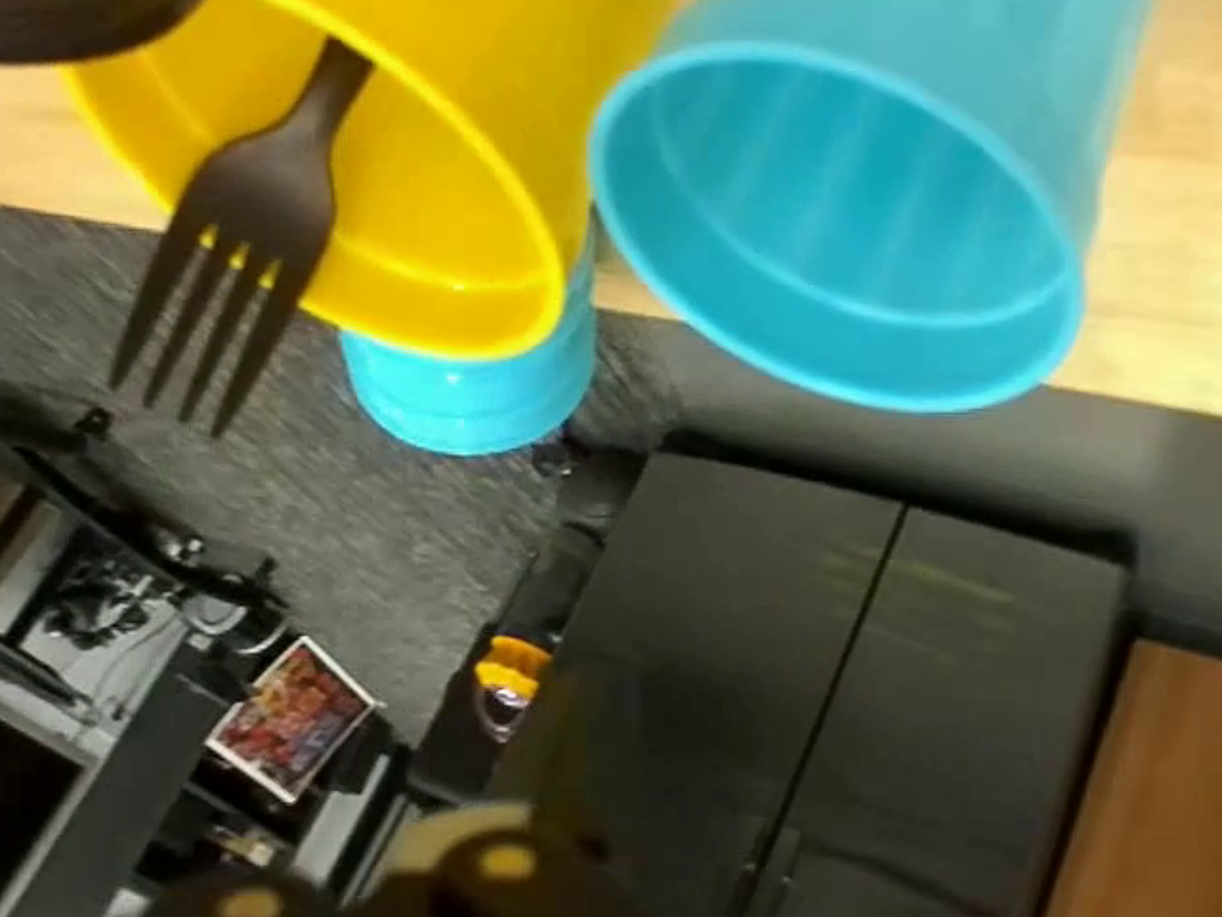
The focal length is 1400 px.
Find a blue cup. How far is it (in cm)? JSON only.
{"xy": [858, 132], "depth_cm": 24.9}
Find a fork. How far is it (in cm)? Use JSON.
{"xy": [256, 205], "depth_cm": 24.8}
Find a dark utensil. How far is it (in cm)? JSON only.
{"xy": [52, 23], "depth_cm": 20.3}
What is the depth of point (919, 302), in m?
0.238
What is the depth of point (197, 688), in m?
4.229
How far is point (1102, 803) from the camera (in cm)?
216.4
